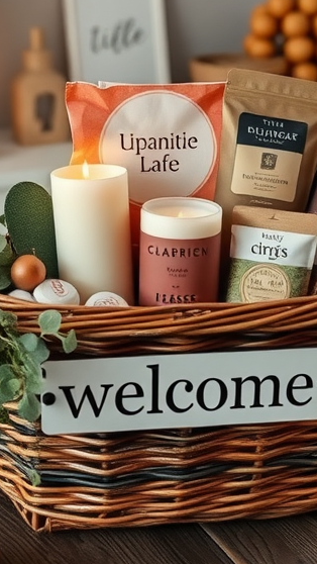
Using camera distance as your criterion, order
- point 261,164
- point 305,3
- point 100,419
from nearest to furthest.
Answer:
point 100,419, point 261,164, point 305,3

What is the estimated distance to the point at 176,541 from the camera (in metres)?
0.83

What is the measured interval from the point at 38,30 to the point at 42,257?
1.56 metres

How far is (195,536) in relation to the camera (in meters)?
0.83

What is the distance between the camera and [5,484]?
875 millimetres

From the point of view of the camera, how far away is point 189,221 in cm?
82

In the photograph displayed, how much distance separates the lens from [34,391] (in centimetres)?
74

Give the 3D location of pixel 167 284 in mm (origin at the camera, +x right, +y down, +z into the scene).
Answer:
(7, 2, 849)

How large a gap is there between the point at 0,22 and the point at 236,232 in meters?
1.75

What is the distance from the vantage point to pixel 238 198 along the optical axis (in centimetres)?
96

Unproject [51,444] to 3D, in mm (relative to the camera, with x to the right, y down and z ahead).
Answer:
(-86, 130, 794)

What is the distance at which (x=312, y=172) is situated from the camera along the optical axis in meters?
0.96

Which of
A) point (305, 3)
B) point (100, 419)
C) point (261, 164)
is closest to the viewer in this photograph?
point (100, 419)

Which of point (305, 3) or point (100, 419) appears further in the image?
point (305, 3)

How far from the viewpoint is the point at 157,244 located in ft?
2.75

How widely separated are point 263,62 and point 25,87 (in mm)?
591

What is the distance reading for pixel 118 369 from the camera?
769 mm

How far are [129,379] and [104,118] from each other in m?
0.28

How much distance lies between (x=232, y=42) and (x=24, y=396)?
2123 millimetres

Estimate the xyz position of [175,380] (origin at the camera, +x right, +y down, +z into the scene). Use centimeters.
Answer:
(1, 8, 77)

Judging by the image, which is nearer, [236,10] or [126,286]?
[126,286]

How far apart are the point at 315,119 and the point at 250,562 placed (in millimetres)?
411
